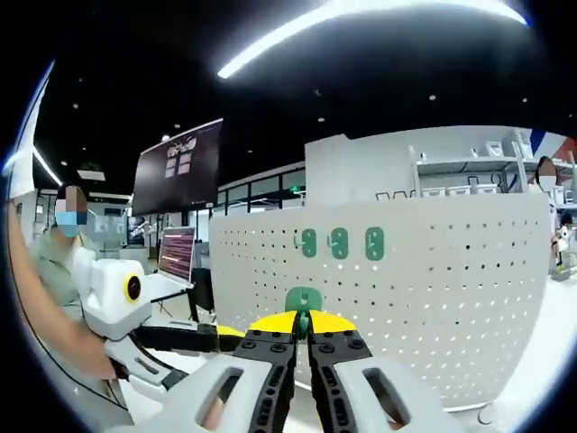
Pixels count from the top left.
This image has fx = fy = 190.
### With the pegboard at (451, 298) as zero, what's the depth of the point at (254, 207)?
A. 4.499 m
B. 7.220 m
A

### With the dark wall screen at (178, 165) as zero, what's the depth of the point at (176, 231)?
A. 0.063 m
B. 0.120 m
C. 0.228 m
B

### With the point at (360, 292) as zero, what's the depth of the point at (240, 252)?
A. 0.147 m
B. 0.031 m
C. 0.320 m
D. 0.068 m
A

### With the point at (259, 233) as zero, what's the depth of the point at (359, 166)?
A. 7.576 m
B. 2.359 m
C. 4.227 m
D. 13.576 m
B

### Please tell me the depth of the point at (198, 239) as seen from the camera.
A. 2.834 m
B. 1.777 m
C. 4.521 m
C

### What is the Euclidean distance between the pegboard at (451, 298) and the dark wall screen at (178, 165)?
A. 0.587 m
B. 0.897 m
B

